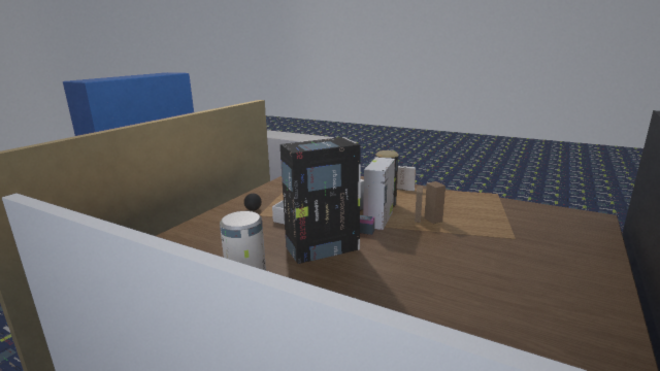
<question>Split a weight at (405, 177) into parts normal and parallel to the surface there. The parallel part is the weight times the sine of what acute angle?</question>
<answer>roughly 90°</answer>
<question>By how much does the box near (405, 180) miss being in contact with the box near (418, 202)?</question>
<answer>roughly 16.1 cm</answer>
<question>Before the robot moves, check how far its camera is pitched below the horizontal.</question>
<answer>roughly 20°</answer>
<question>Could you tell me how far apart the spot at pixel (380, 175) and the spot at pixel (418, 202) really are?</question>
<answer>roughly 12.0 cm</answer>
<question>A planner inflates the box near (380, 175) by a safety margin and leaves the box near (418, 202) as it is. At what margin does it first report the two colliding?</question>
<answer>roughly 5.3 cm</answer>
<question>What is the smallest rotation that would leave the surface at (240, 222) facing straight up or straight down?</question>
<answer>roughly 2°</answer>
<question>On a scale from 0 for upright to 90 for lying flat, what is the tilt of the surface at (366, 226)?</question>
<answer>roughly 0°</answer>
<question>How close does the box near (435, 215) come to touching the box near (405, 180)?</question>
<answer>roughly 17.0 cm</answer>
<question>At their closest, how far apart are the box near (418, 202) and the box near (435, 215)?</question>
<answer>roughly 0.7 cm</answer>
